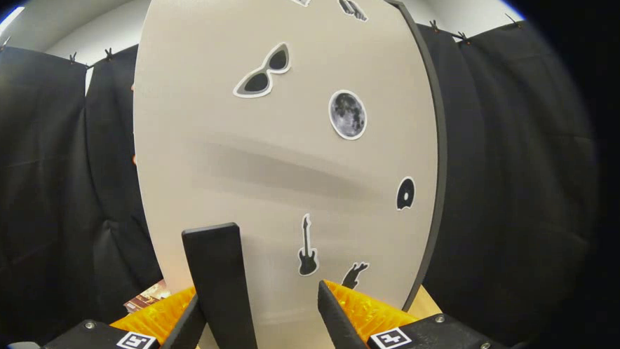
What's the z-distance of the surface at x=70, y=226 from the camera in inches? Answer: That's 18.6in.
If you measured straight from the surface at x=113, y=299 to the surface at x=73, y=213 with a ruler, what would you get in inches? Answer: It's about 17.7in.
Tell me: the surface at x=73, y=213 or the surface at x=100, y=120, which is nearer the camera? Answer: The surface at x=73, y=213 is nearer the lens.
